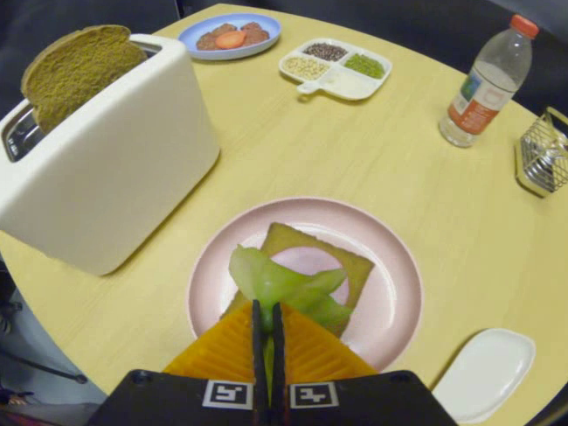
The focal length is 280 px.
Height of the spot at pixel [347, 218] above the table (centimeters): 2.0
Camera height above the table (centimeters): 26.0
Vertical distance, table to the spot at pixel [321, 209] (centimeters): 1.9
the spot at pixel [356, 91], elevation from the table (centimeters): 1.7
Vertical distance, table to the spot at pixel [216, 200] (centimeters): 0.0
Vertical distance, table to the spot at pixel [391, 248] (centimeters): 2.3
